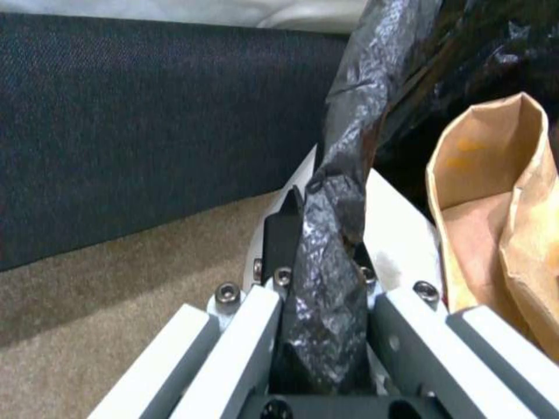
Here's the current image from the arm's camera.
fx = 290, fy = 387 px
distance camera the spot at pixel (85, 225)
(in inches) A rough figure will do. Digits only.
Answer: 8
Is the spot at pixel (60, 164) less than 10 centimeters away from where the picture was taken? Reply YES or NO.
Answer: NO
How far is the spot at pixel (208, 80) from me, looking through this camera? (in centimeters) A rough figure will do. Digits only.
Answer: 16
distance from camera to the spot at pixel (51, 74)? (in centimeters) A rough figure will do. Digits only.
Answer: 12
